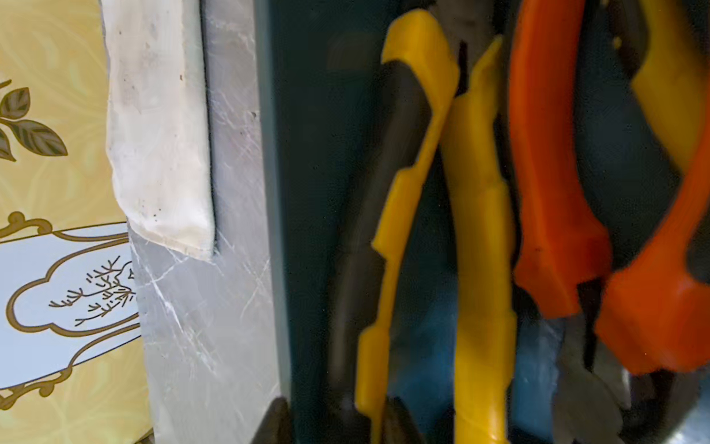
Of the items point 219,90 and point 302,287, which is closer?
point 302,287

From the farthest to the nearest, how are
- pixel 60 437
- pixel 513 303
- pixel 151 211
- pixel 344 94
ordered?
pixel 60 437
pixel 151 211
pixel 513 303
pixel 344 94

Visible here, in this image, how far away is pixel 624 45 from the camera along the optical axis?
8.8 cm

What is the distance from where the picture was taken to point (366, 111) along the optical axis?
9.0 cm

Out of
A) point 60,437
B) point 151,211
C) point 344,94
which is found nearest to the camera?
point 344,94

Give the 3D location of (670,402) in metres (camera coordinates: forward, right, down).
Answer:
(0.092, 0.069, 0.037)

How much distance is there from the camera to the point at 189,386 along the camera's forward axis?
304 mm

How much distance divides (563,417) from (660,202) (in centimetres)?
5.5

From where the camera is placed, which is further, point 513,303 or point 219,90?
point 219,90

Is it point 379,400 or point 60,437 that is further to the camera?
point 60,437

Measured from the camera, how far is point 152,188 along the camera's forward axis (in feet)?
0.86

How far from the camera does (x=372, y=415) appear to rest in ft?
0.29

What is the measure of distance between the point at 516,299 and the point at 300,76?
82 mm

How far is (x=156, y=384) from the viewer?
1.161ft

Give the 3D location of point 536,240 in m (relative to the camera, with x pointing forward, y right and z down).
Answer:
(0.099, 0.045, 0.004)

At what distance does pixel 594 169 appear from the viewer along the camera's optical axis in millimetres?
103

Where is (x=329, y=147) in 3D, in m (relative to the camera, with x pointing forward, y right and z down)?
(0.086, -0.006, -0.016)

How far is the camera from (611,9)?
0.09 meters

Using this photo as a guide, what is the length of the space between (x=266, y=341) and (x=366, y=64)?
17.2cm

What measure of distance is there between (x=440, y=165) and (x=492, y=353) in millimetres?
51

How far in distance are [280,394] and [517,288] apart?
0.229ft

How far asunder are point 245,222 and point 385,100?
14.6 cm

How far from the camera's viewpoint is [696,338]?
0.08m
